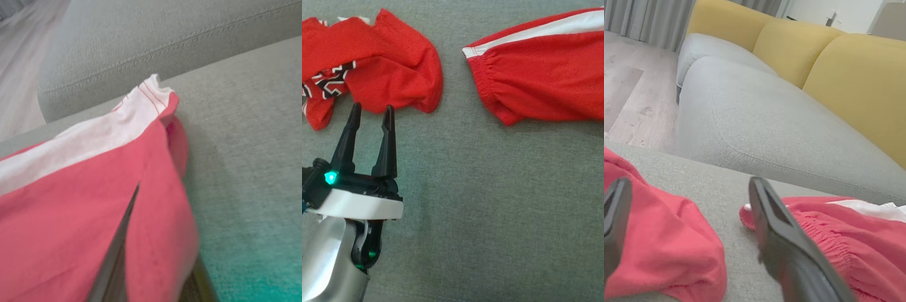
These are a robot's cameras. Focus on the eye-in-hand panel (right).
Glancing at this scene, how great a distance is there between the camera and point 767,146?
613mm

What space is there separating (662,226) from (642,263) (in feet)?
0.086

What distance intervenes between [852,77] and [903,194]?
2.372ft

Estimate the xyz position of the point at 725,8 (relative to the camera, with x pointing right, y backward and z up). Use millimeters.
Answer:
(-245, -2537, 1197)

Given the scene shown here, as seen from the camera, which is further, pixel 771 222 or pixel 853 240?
pixel 853 240

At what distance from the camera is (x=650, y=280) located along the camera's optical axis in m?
0.157

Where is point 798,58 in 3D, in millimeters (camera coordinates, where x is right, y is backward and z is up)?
(235, -1779, 520)

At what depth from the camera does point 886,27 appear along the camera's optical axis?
173.2cm

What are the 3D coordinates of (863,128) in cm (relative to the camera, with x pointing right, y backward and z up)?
(36.9, -114.1, 7.6)

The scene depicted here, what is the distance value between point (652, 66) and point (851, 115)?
66.57 inches

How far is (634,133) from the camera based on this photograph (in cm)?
117.3

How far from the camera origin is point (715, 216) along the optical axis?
0.886 feet

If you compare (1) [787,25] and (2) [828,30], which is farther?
(1) [787,25]

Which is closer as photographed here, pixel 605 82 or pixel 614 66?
pixel 605 82

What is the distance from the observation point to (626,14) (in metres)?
3.069

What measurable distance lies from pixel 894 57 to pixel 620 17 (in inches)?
115.79

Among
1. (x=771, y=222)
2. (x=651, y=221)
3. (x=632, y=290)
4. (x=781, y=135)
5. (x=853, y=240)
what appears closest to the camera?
(x=771, y=222)

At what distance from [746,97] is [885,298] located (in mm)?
689

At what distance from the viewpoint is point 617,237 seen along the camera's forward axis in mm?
79

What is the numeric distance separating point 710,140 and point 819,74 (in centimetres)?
107.8

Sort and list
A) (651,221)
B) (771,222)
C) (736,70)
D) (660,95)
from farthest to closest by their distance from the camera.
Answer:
(660,95) > (736,70) > (651,221) > (771,222)

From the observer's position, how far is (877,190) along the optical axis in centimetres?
67.6

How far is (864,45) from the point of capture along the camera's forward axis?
134.7 cm
